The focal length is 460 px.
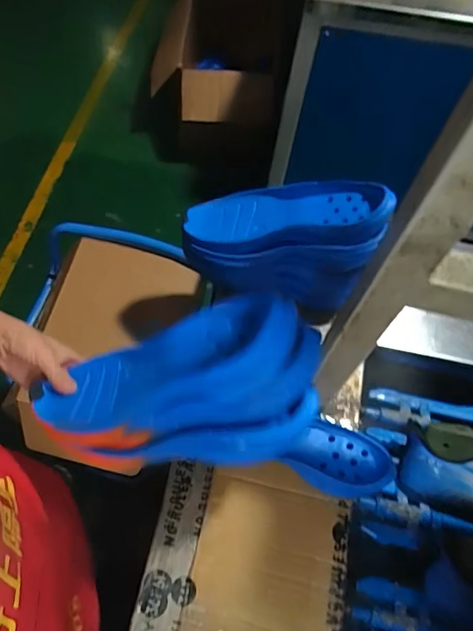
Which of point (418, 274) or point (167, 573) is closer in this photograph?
point (418, 274)

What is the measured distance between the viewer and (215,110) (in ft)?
5.92

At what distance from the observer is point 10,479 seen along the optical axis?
402mm

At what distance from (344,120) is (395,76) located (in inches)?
8.19

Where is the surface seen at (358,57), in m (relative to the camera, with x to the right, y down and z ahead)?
(0.308, -0.661, 1.406)

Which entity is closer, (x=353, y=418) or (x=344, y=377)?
(x=344, y=377)

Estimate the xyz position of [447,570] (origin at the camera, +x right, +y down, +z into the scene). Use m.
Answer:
(0.256, 0.315, 0.552)

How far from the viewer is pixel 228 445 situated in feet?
1.38

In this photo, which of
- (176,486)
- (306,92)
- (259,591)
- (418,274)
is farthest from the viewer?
(306,92)

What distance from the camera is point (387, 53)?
1.38 meters

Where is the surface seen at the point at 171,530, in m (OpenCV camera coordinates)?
(-0.082, 0.273, 0.536)

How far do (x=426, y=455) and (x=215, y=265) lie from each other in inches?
15.61

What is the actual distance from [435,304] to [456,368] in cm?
38.7

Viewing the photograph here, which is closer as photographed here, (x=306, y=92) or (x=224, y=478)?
(x=224, y=478)

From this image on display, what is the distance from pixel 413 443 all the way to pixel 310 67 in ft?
3.90

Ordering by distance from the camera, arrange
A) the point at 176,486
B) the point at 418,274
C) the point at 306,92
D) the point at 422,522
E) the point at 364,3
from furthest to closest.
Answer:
the point at 306,92 > the point at 364,3 > the point at 422,522 > the point at 176,486 > the point at 418,274

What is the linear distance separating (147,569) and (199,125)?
5.515 feet

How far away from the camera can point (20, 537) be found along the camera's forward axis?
370 millimetres

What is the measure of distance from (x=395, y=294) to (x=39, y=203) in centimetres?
182.0

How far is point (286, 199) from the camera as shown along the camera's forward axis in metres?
0.70

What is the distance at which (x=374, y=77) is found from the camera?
4.789 ft

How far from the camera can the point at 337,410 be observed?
65.8 centimetres

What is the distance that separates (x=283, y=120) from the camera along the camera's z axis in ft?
5.53
